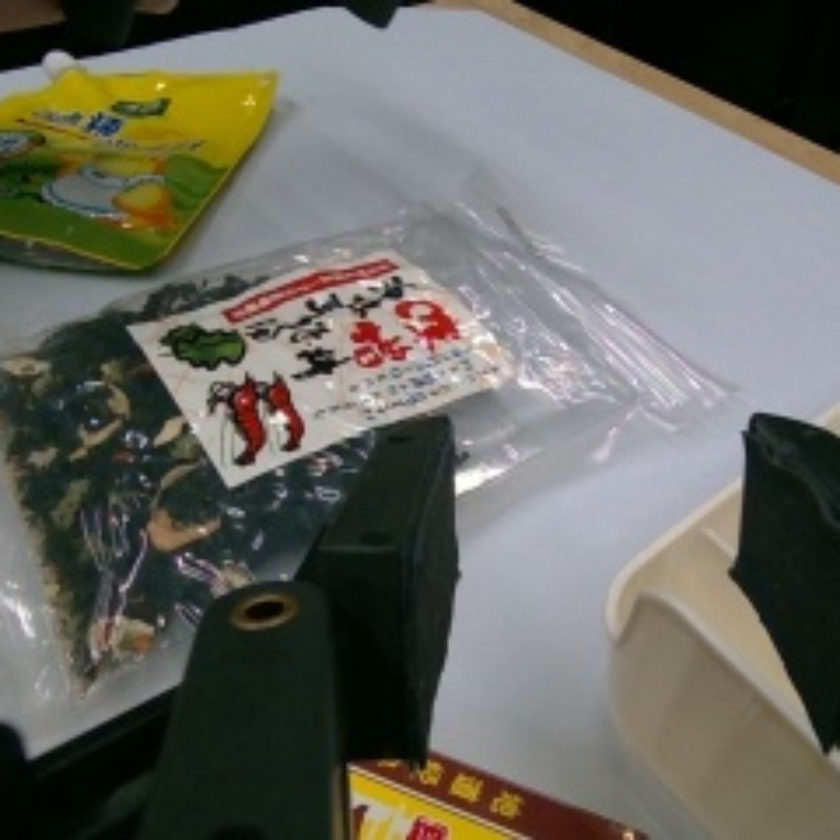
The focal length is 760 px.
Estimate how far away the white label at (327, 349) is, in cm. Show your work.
Real span ≈ 12.2 cm
Edges: (179, 407), (457, 300)
Apparent span = √((457 − 179)² + (407 − 300)²) = 298 px
Depth = focal length × real span ÷ apparent span = 760 × 12.2 ÷ 298 = 31.1 cm
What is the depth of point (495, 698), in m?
0.232
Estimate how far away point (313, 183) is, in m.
0.425
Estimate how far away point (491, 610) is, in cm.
25.2
